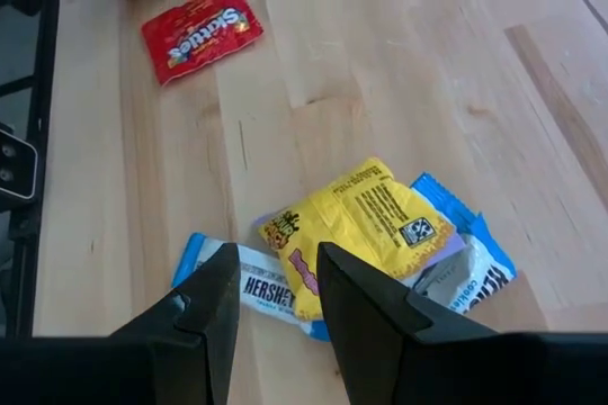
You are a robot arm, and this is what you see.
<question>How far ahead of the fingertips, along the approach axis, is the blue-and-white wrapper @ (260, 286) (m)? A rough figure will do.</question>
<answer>0.06</answer>
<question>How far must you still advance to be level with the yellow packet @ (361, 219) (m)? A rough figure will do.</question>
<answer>0.06</answer>
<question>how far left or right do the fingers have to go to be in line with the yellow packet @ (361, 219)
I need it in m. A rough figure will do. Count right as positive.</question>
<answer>+0.04</answer>
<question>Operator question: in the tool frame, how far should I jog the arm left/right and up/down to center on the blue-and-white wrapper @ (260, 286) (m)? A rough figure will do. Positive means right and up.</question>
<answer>-0.01, -0.05</answer>
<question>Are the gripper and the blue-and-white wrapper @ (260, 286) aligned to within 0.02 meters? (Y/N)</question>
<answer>N</answer>
